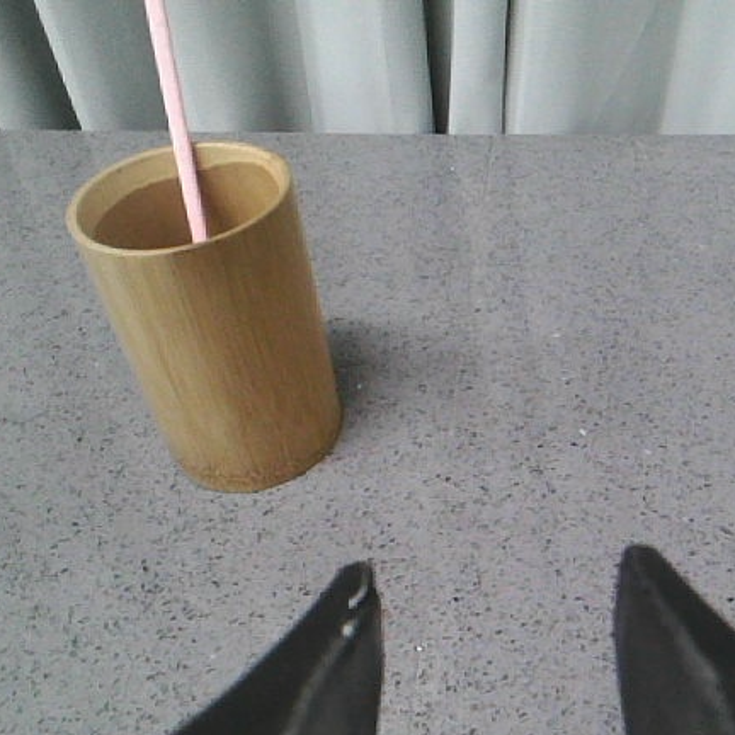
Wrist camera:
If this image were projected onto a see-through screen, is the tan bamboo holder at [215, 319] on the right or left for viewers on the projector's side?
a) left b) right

a)

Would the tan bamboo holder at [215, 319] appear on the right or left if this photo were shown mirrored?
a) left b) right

b)

